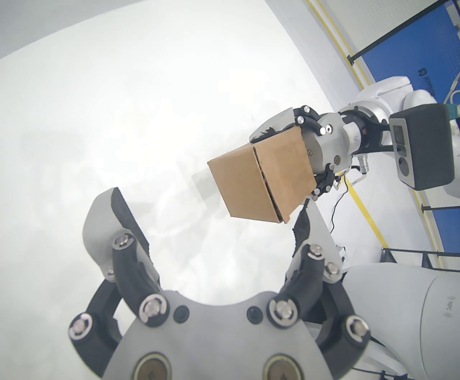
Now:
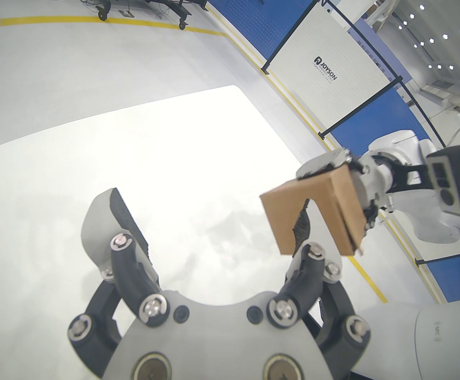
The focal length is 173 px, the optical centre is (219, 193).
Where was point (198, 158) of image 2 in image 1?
[192, 93]
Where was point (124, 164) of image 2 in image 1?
[88, 110]
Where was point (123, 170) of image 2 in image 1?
[87, 117]
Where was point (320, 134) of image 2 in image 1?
[349, 57]
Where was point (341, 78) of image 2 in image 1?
out of view
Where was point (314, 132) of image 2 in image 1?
[343, 55]
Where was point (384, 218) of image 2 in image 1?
hidden
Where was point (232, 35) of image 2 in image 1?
out of view
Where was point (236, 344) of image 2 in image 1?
on the gripper
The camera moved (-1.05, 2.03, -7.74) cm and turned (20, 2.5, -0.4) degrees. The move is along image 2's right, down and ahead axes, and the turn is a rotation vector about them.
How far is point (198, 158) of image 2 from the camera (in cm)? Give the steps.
In image 1: (192, 93)
Lens distortion: small
With the camera's turn undone = (192, 93) rotated by (-20, -2.5, 0.4) degrees = (188, 162)
Parallax in x = 188 - 198 = -10 px
Pixels from centre = 188 - 219 = -31 px
Depth = (focal length * move right - pixels from centre * move ahead) / parallax = (173 * (-1.05) - (-31) * (-7.74)) / (-10) = (-181.65 - 239.94) / (-10) = -421.59 / (-10) = 42.2 cm
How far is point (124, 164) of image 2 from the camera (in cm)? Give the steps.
In image 1: (88, 110)
Lens distortion: too large to triangulate
Estimated depth ~ 31.9 cm
